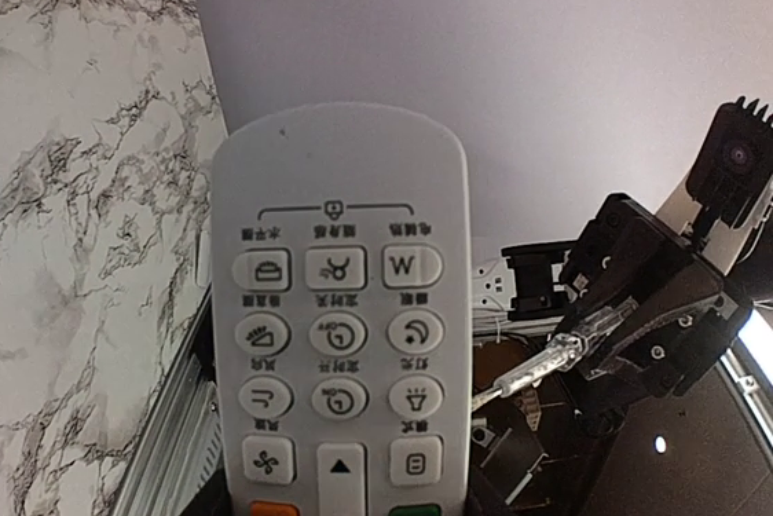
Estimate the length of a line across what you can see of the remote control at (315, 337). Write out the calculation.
Physical size ≈ 4.3 cm
Edges: (216, 337), (469, 337)
Apparent size = 469 - 216 = 253 px
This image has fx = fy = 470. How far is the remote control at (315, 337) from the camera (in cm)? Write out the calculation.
Distance = focal length · physical size / apparent size = 470 · 4.3 / 253 = 8.0 cm
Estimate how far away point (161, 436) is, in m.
0.357
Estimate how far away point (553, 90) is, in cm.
56.9
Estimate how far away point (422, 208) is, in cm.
7.6
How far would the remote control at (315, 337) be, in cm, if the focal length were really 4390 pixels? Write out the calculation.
Distance = focal length · physical size / apparent size = 4390 · 4.3 / 253 = 74.6 cm
